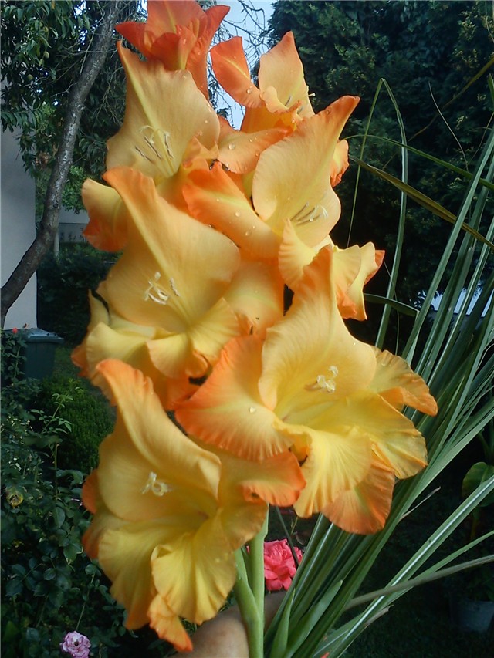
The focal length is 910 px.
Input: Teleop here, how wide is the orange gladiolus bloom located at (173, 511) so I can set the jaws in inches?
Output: 4.0 inches or so.
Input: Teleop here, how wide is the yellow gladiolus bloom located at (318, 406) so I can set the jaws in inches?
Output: 4.0 inches or so.
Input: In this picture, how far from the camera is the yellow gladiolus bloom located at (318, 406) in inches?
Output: Close to 18.0 inches.
